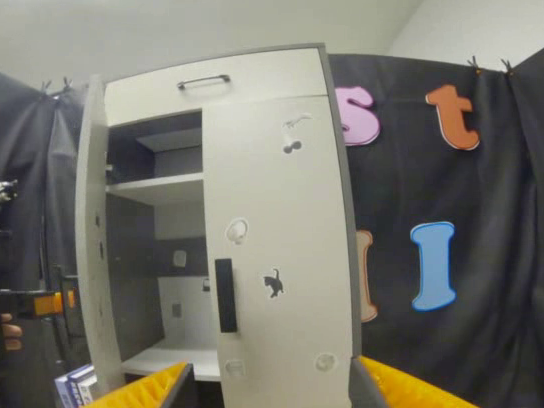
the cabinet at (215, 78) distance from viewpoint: 64.3 cm
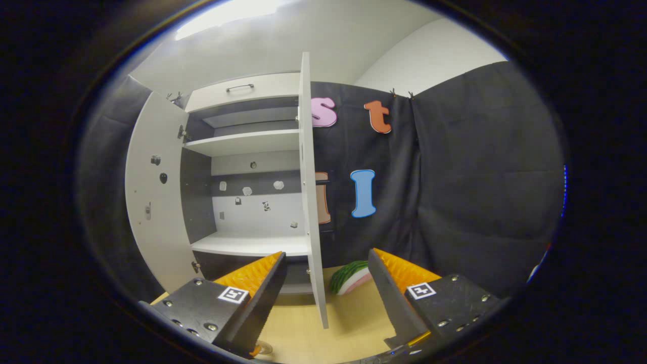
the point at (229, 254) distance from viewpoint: 46.1 cm
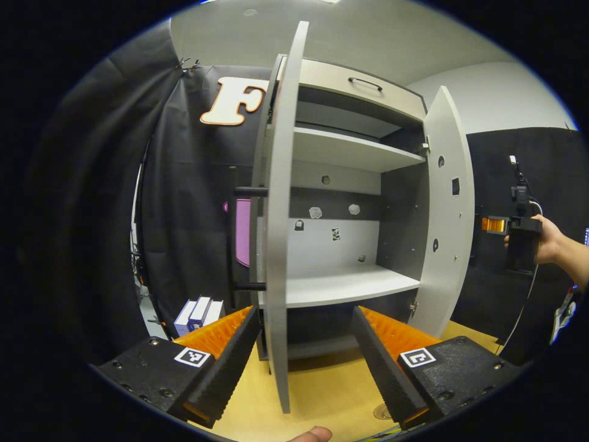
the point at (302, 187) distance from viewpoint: 67.9 cm
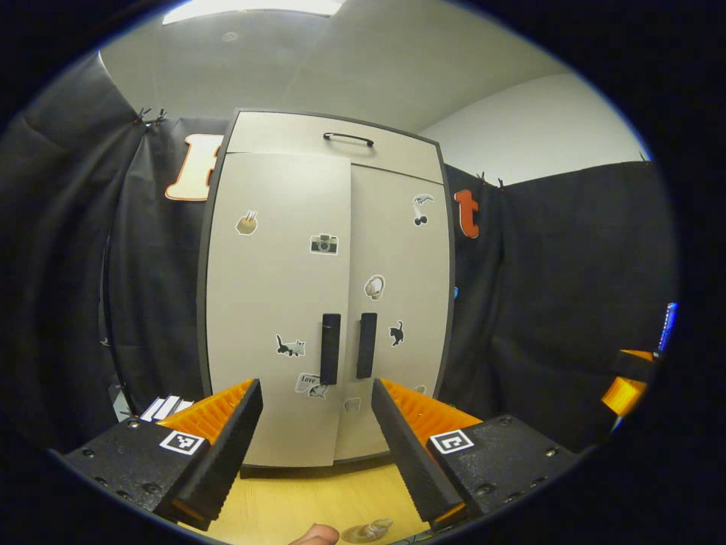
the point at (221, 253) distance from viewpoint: 35.4 cm
